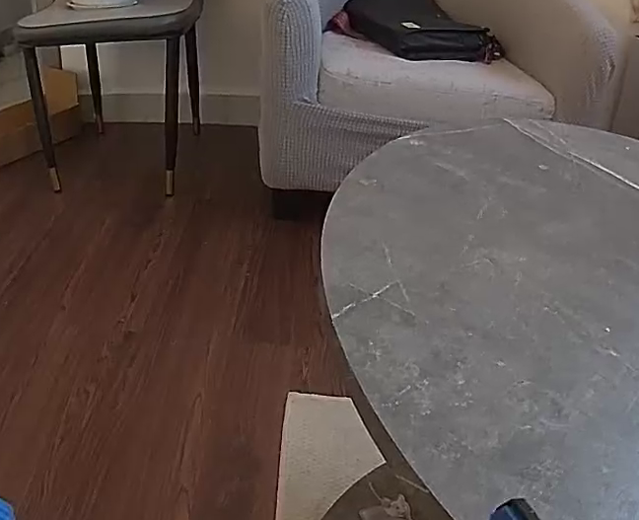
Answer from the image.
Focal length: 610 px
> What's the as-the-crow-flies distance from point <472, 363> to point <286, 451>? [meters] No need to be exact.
about 0.64 m
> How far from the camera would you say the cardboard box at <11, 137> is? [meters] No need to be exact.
about 1.52 m
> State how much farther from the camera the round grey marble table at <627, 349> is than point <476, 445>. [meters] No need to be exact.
about 0.05 m
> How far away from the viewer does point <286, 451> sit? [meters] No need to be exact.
about 0.82 m
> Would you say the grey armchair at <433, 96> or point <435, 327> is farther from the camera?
the grey armchair at <433, 96>
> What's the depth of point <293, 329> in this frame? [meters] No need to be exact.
about 1.04 m
